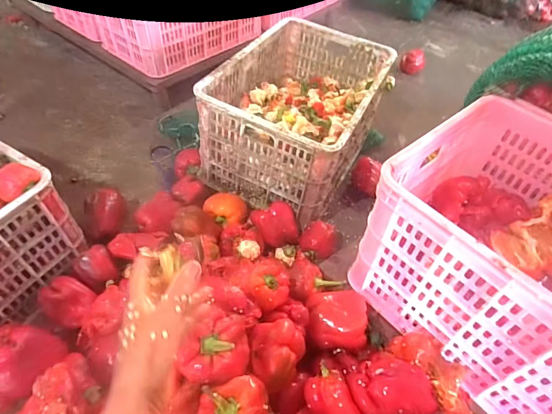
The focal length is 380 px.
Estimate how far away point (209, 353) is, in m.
0.500
